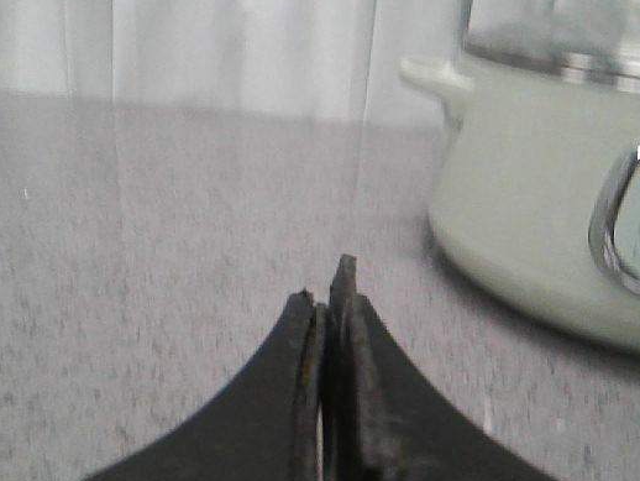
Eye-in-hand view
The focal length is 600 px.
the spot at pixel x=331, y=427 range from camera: 107 millimeters
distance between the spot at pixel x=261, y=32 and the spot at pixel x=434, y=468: 739 millimeters
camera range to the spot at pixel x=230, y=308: 326 millimeters
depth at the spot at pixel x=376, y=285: 363 millimeters
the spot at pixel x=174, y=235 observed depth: 408 millimeters
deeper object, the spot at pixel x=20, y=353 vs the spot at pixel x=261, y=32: The spot at pixel x=261, y=32
